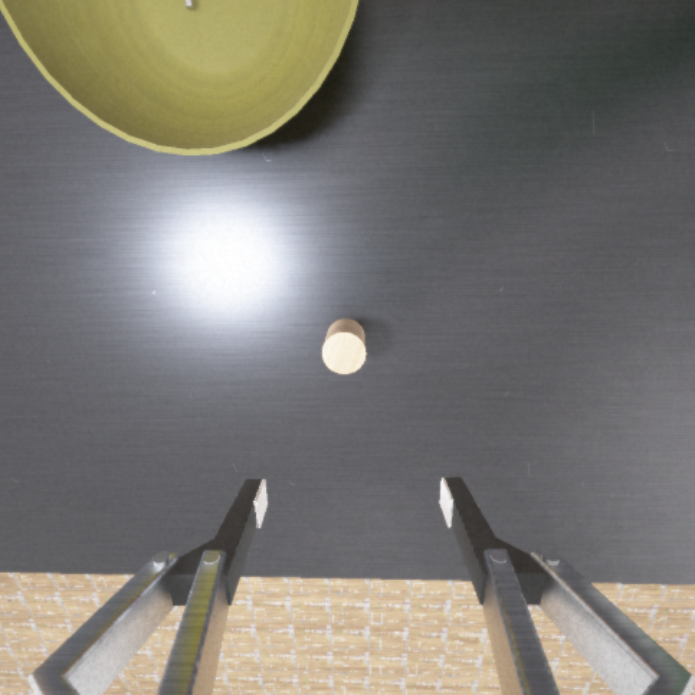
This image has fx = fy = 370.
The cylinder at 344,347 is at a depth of 9.8in.
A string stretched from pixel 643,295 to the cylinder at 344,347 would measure 8.8in.
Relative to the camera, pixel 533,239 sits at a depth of 10.5in.
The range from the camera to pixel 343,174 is 10.2in.
